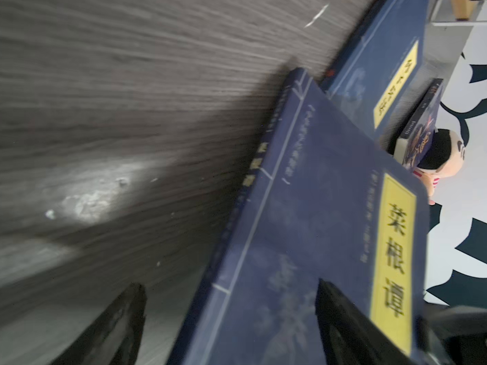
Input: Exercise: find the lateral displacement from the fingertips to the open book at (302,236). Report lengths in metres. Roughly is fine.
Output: 0.04 m to the right.
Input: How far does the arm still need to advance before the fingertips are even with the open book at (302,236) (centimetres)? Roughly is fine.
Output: 3 cm.
